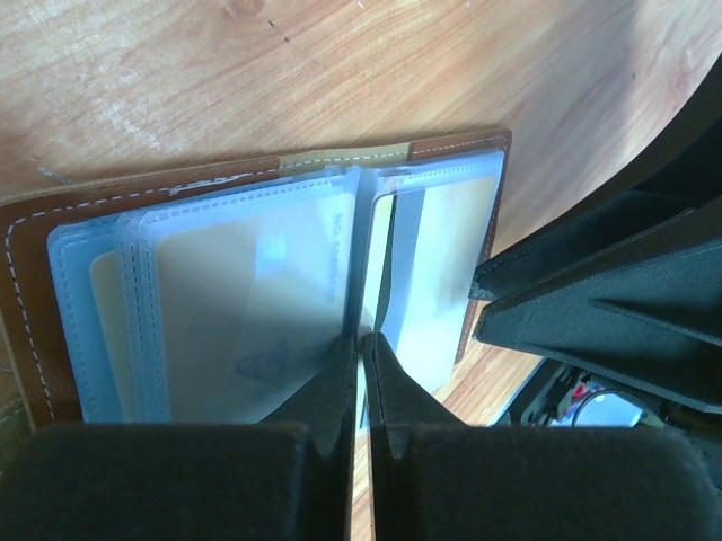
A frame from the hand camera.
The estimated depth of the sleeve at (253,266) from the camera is 107 mm.
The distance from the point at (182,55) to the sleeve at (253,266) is 44 mm.
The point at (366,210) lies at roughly 127 mm from the camera.
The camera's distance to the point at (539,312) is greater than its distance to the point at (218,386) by 40 mm.
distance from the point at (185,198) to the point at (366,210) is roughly 47 mm
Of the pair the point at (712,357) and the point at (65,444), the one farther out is the point at (712,357).
